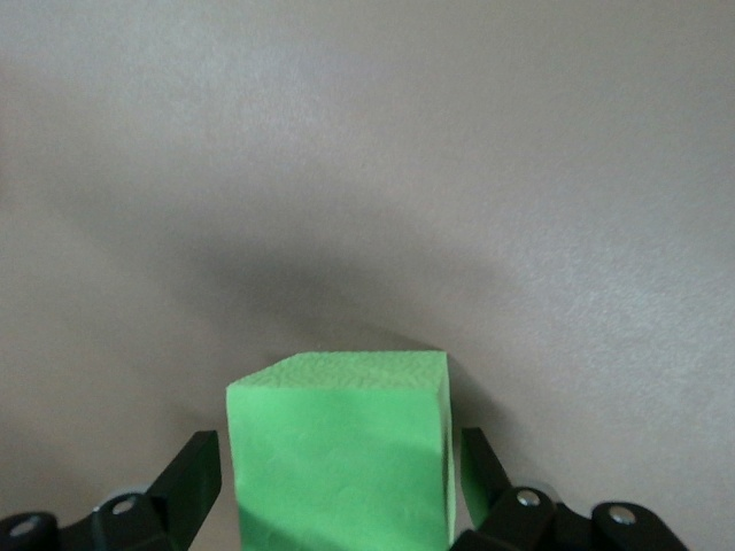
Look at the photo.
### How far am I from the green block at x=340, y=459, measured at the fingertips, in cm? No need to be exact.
5

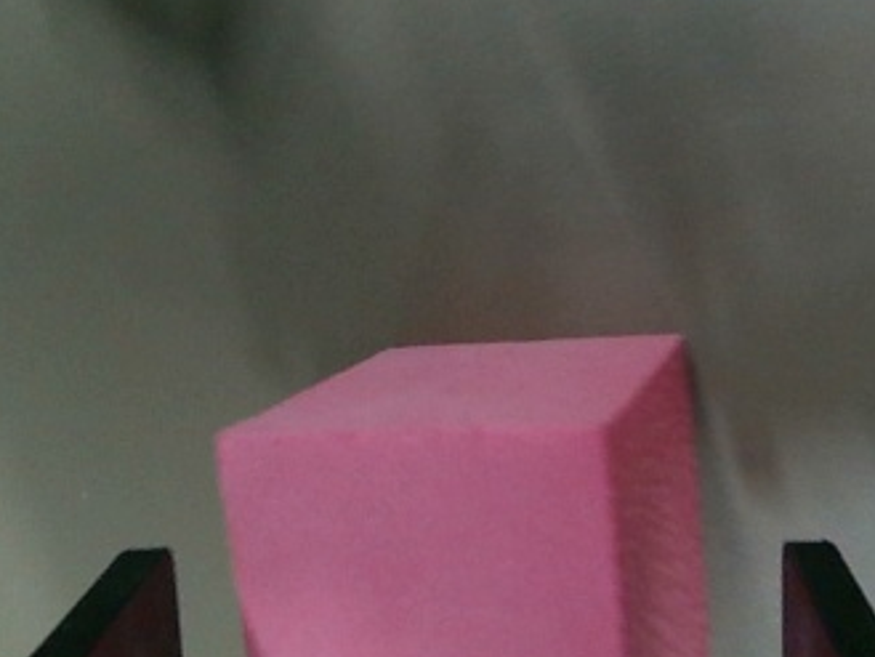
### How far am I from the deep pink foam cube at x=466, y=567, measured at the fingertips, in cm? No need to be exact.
4

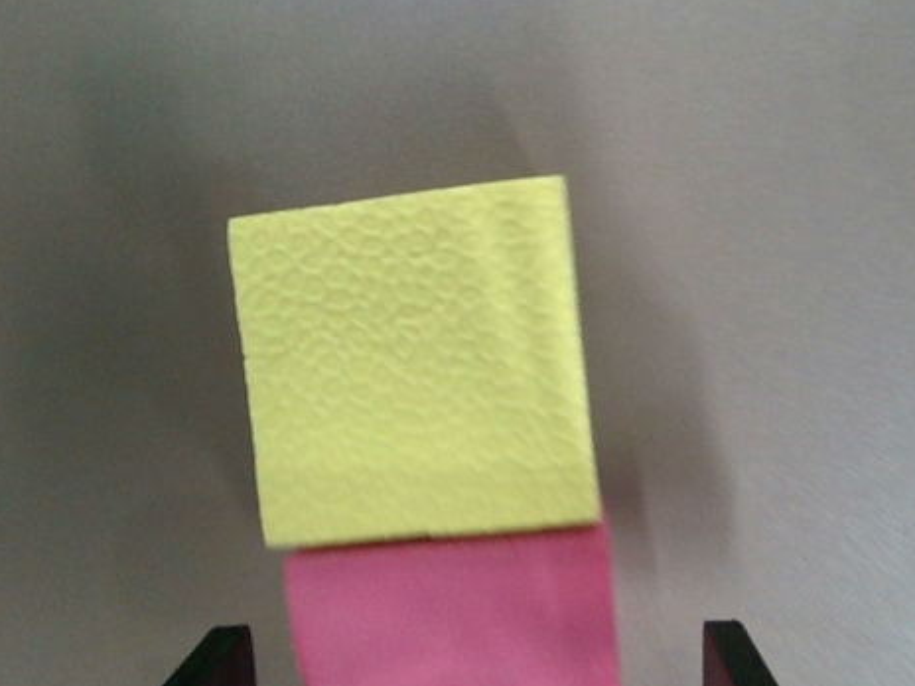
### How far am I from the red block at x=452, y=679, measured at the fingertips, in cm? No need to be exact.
3

